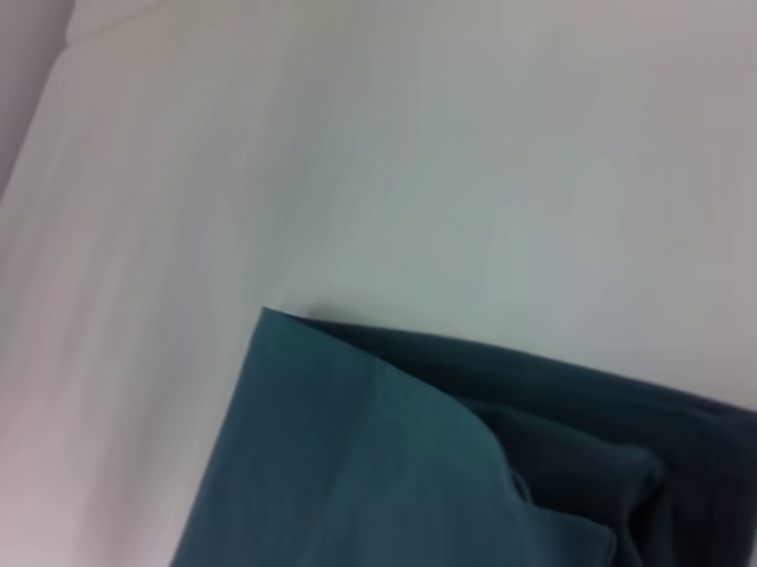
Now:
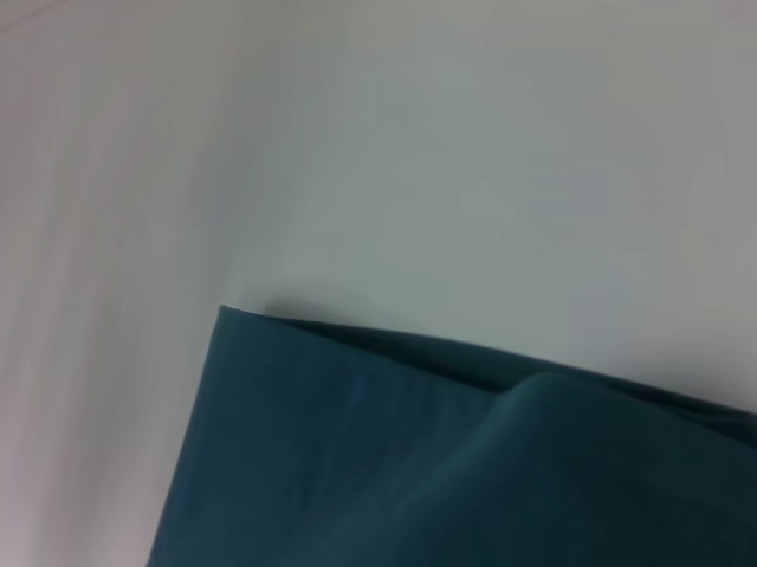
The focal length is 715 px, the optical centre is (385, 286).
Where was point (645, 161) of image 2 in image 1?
[684, 167]
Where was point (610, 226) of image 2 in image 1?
[649, 228]
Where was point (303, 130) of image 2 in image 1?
[356, 137]
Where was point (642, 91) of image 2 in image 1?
[683, 102]
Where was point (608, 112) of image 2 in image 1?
[650, 122]
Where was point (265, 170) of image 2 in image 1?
[318, 175]
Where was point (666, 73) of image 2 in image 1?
[707, 86]
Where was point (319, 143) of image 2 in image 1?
[371, 150]
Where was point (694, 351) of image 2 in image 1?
[726, 346]
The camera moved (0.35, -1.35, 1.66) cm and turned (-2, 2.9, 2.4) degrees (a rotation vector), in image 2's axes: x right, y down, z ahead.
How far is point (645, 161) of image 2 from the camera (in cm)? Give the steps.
Same point in image 1: (684, 167)
Lens distortion: small
Corrected for the turn = (684, 167) rotated by (2, -2.9, -2.4) degrees = (639, 132)
Disparity in y = 132 - 161 = -29 px
Pixels from centre = 132 - 286 = -154 px
Depth = (focal length * move down - pixels from centre * move ahead) / disparity = (715 * (-1.35) - (-154) * 1.66) / (-29) = (-965.25 - (-255.64)) / (-29) = -709.61 / (-29) = 24.5 cm
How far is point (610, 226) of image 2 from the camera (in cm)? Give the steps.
Same point in image 1: (649, 228)
Lens distortion: small
Corrected for the turn = (649, 228) rotated by (2, -2.9, -2.4) degrees = (606, 194)
Disparity in y = 194 - 226 = -32 px
Pixels from centre = 194 - 286 = -92 px
Depth = (focal length * move down - pixels from centre * move ahead) / disparity = (715 * (-1.35) - (-92) * 1.66) / (-32) = (-965.25 - (-152.72)) / (-32) = -812.53 / (-32) = 25.4 cm
